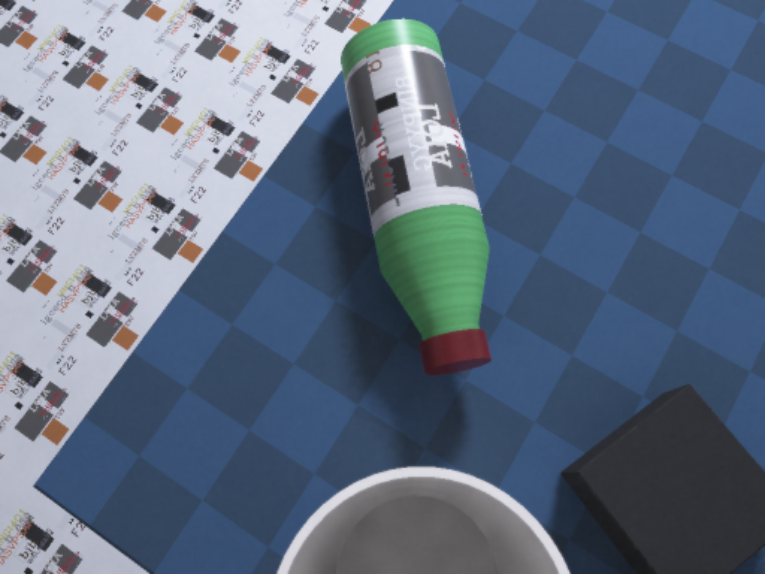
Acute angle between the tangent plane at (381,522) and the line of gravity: 90°
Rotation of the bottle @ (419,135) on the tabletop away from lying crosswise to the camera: 80°
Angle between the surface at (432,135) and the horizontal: 19°
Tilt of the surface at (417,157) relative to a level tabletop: 2°
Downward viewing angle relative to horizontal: 73°
